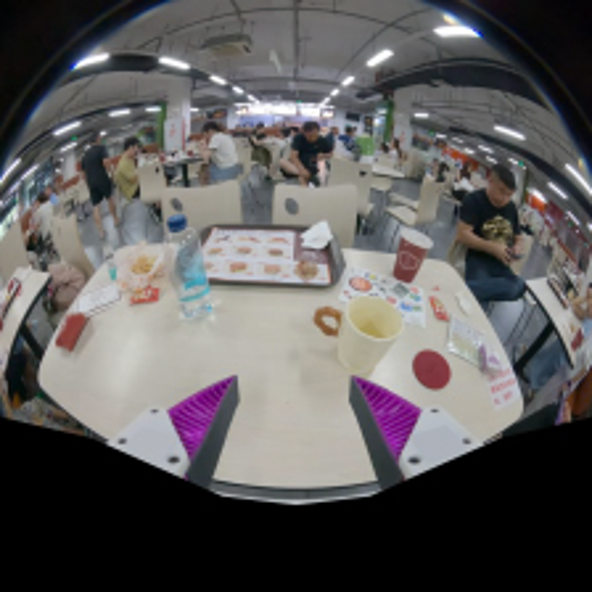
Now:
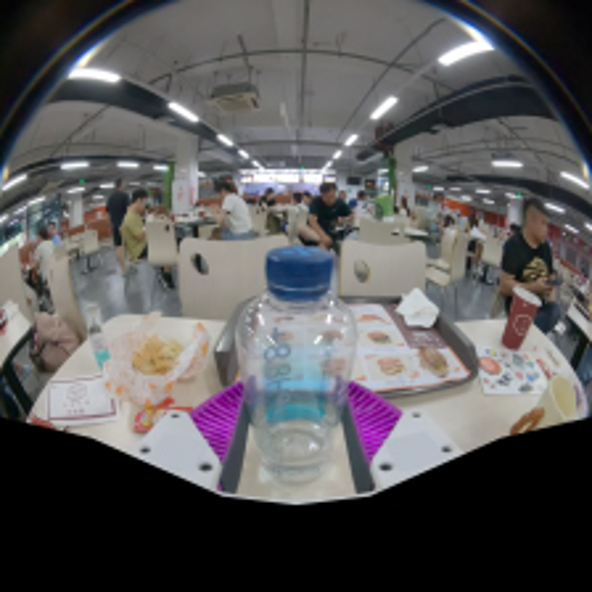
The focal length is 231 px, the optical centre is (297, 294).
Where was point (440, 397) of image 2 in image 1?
[296, 292]
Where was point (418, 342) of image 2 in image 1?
[303, 257]
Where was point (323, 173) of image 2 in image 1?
[321, 107]
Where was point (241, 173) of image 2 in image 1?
[236, 106]
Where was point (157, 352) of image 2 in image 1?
[144, 262]
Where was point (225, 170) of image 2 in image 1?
[220, 104]
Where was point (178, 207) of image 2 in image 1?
[170, 143]
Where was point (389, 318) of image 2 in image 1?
[292, 240]
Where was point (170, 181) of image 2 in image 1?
[162, 120]
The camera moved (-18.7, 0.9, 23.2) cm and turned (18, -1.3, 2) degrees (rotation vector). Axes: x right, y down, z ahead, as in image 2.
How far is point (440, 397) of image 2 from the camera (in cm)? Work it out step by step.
Same point in image 1: (296, 292)
Lens distortion: too large to triangulate
Depth ≈ 25.1 cm
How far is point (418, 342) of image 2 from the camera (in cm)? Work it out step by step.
Same point in image 1: (303, 257)
Lens distortion: too large to triangulate
Depth ≈ 36.6 cm
